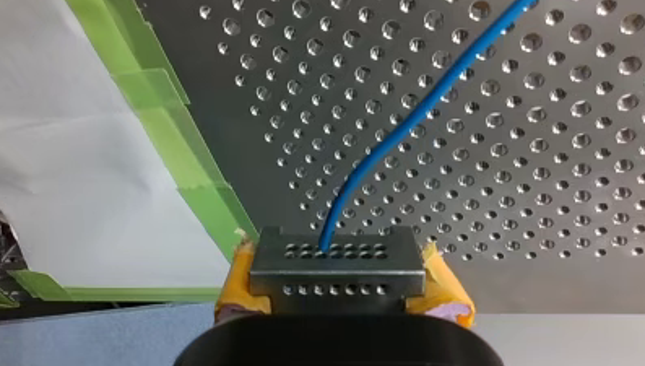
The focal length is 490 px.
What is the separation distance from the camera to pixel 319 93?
272mm

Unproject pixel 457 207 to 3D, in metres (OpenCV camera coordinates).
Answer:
(0.085, 0.015, 0.307)

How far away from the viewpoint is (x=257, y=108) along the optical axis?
29.3 cm

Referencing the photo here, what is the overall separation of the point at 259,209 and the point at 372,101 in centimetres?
12.8

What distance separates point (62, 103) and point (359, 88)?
0.20 m

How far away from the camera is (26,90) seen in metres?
0.33

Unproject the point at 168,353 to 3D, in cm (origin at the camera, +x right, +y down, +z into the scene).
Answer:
(-16.8, 18.6, 53.2)

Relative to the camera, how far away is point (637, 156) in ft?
0.83

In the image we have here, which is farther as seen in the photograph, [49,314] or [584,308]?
[49,314]

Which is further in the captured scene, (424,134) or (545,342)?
(545,342)

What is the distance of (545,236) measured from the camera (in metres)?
0.31

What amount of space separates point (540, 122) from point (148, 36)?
0.702ft

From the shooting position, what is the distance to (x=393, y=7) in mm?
229

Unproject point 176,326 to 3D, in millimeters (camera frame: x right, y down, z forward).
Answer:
(-154, 150, 513)

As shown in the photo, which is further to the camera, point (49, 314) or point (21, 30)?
point (49, 314)

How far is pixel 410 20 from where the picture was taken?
23.1cm

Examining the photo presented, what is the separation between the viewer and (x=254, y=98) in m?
0.28

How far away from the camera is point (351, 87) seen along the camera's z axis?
26.4cm

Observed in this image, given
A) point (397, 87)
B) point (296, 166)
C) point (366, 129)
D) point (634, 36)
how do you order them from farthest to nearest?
point (296, 166)
point (366, 129)
point (397, 87)
point (634, 36)

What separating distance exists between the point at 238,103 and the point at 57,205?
233mm

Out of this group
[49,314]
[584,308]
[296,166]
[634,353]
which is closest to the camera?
[296,166]

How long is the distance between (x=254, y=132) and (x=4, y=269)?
41.1 cm

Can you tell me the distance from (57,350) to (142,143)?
354 mm
